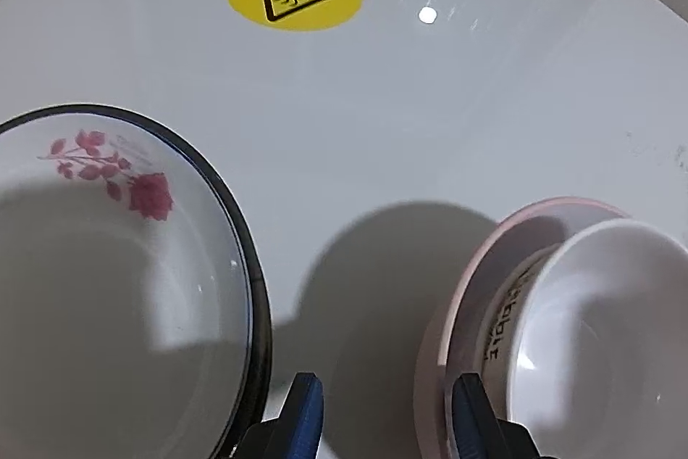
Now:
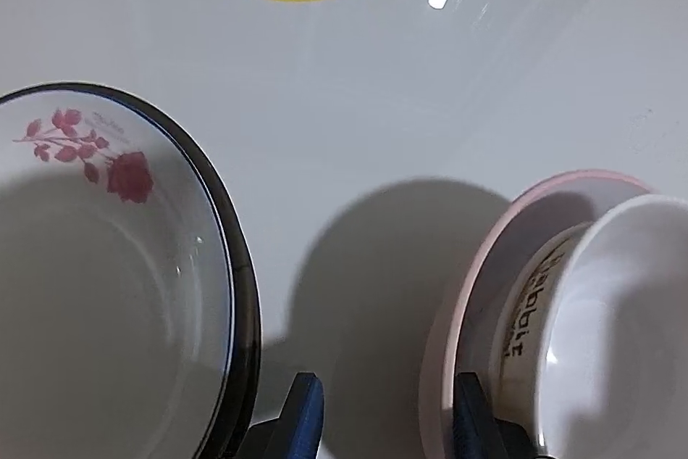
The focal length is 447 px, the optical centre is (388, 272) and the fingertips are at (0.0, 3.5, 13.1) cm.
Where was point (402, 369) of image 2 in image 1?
[400, 371]
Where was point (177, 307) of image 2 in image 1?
[196, 318]
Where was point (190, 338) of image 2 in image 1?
[207, 345]
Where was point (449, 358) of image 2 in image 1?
[442, 361]
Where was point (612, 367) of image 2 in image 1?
[580, 372]
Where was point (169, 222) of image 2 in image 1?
[189, 239]
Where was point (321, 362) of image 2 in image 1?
[322, 364]
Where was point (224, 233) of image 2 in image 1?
[242, 250]
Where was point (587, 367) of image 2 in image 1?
[558, 371]
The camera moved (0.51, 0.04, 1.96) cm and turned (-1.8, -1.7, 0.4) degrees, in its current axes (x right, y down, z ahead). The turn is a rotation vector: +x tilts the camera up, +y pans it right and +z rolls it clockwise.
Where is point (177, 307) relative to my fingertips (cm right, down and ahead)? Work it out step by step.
Match in image 1: (196, 318)
Lens distortion: too large to triangulate
Depth ~ 15.8 cm
Right of the camera ~ -8.1 cm
Down from the camera ~ 1.4 cm
Offset = (right, down, depth) - fingertips = (-8.1, 1.4, 15.8) - (0.0, 3.5, 13.1) = (-8.1, -2.1, 2.7) cm
Between the fingers? no
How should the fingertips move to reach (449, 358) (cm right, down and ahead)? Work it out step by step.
Match in image 1: (442, 361)
Lens distortion: too large to triangulate
Depth ~ 10.6 cm
Right of the camera = (x - centre x) * depth / focal length = (449 - 388) * 10.6 / 447 = 1.4 cm
Down from the camera = (y - centre y) * depth / focal length = (358 - 272) * 10.6 / 447 = 2.0 cm
Offset = (right, down, depth) - fingertips = (1.4, 2.0, 10.6) - (0.0, 3.5, 13.1) = (1.4, -1.5, -2.5) cm
Between the fingers? no
